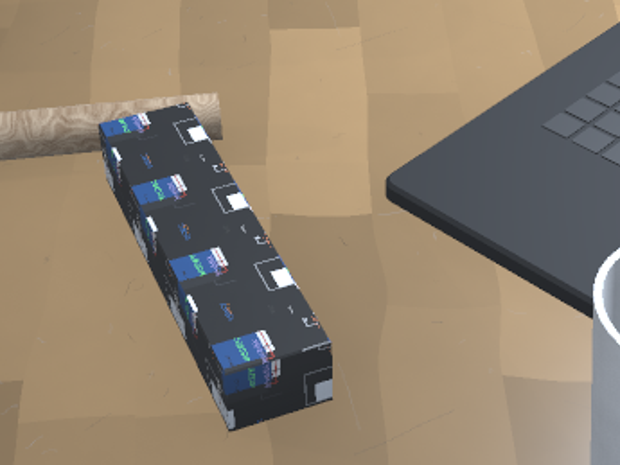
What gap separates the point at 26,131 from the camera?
2.321ft

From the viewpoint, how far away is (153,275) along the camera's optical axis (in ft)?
2.13

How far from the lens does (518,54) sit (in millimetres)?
790

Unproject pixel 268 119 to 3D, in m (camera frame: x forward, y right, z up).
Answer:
(0.747, -0.022, 0.062)

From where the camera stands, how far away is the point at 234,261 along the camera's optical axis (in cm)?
60.4

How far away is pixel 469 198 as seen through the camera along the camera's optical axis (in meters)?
0.67

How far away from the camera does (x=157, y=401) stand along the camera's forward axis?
0.59 meters

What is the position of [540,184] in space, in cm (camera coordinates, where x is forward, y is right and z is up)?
(67.9, 11.5, 2.4)

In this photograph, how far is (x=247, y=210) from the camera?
630 millimetres

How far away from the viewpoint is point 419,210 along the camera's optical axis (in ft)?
2.21

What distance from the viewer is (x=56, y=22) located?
2.719 ft
